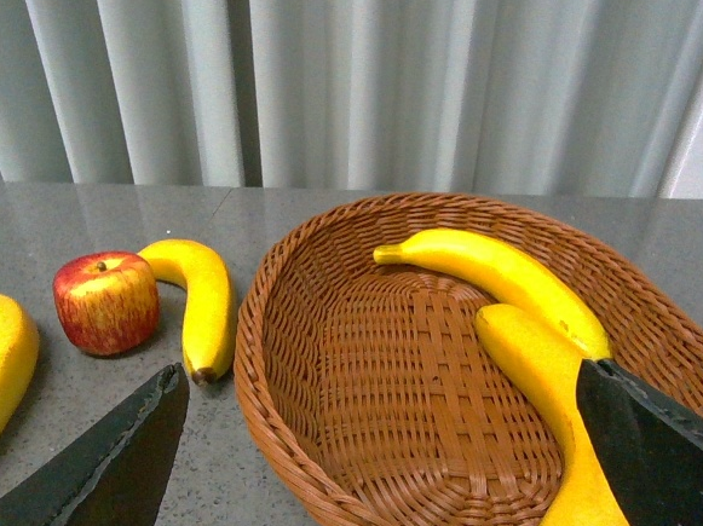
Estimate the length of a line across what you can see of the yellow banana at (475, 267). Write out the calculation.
Real size ≈ 15.8 cm
Edges: (408, 238), (599, 321)
Size in the image = √((599 − 408)² + (321 − 238)²) = 208 px
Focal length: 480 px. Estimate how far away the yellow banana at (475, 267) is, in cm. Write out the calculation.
Distance = focal length × real size / size in the image = 480 × 15.8 / 208 = 36.5 cm
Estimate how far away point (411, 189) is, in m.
0.664
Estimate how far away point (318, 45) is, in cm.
57.8
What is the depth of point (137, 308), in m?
0.338
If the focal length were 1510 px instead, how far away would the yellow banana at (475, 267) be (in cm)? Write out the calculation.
Distance = focal length × real size / size in the image = 1510 × 15.8 / 208 = 114.7 cm
